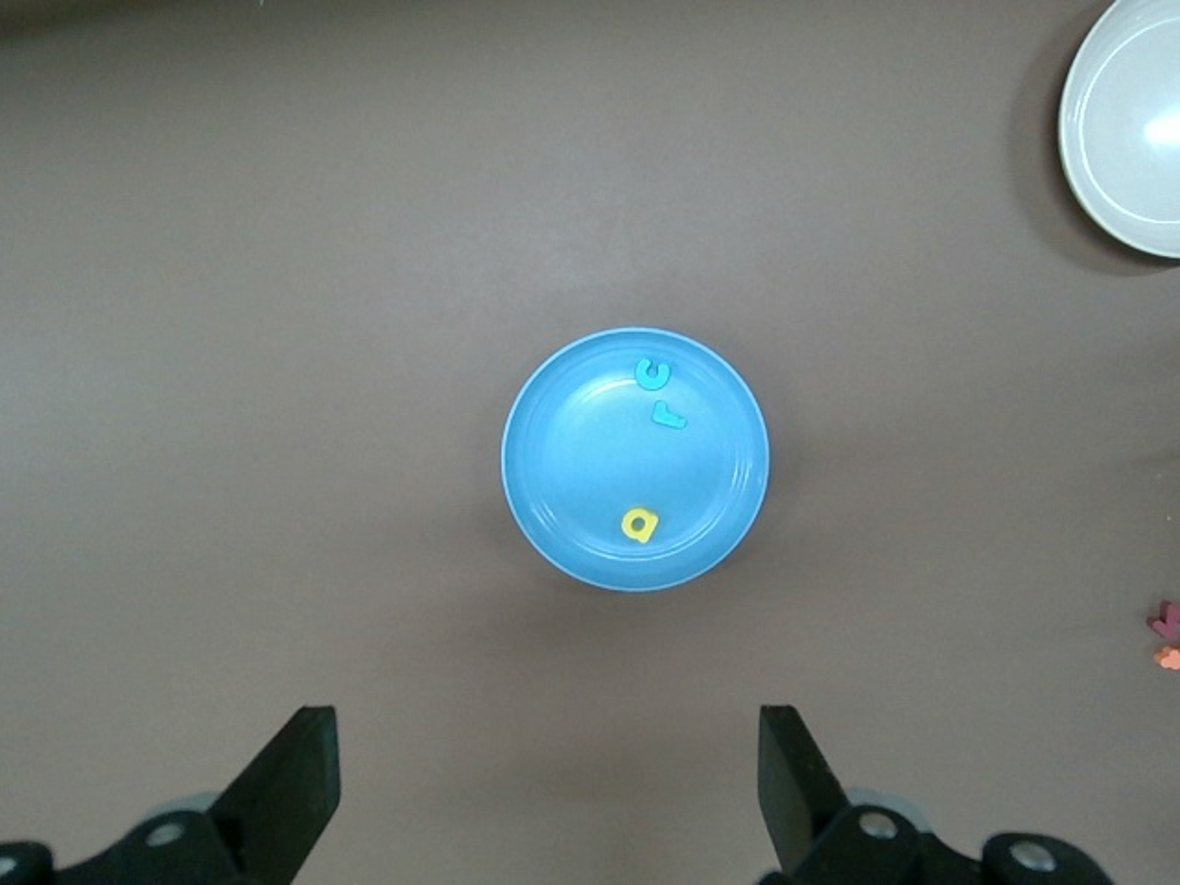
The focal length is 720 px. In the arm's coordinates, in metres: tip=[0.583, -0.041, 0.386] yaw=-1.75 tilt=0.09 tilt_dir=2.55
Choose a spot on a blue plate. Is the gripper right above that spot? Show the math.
Blue plate: pixel (637, 447)
Where the gripper would land: (599, 447)
Offset right in the image ~ 0.029 m
Offset up in the image ~ -0.001 m
Image right, in the arm's axes = (cos(yaw), sin(yaw)) = (cos(-1.75), sin(-1.75)) = (-0.178, -0.984)
Image up, in the arm's axes = (-sin(yaw), cos(yaw)) = (0.984, -0.178)
Move = offset right * image right + offset up * image up = 0.029 * (-0.178, -0.984) + (-0.001) * (0.984, -0.178) = (-0.006, -0.028) m
Target = tip + move = (0.583, -0.041) + (-0.006, -0.028) = (0.577, -0.069) m
Distance to move = sqrt((-0.006)**2 + (-0.028)**2) = 0.029 m
Lined up (within 0.02 m)? 0.029 >= 0.02, so no
